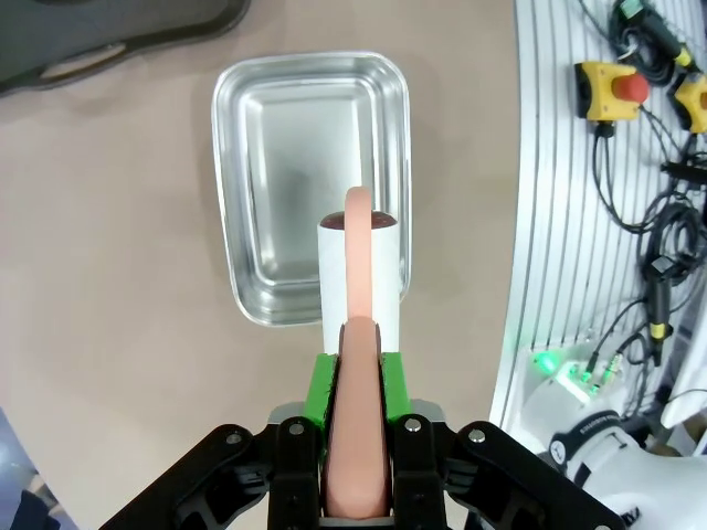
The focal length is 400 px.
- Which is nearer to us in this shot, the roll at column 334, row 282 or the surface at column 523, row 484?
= surface at column 523, row 484
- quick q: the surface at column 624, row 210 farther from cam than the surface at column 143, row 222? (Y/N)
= Y
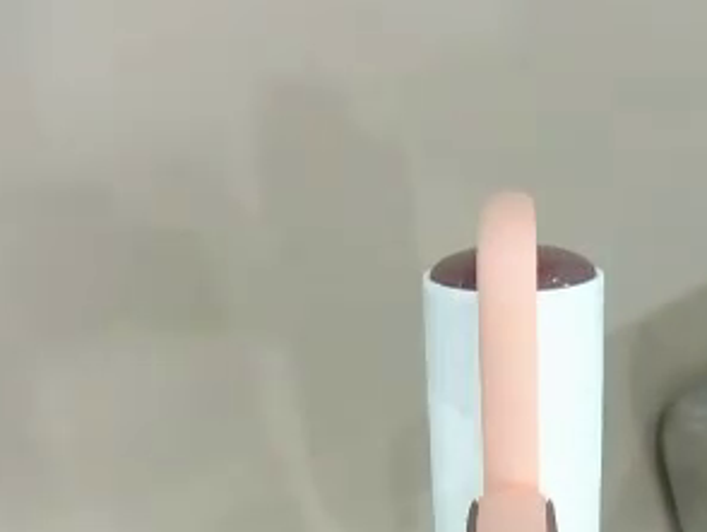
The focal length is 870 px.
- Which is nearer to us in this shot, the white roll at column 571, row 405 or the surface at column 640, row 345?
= white roll at column 571, row 405
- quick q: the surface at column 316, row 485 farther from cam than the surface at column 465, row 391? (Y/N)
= Y
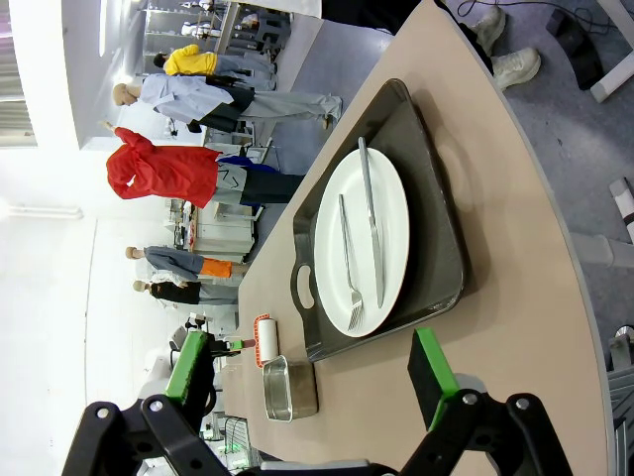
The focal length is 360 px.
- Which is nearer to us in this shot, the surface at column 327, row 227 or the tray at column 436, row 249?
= tray at column 436, row 249
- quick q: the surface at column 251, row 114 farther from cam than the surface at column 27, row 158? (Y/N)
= N
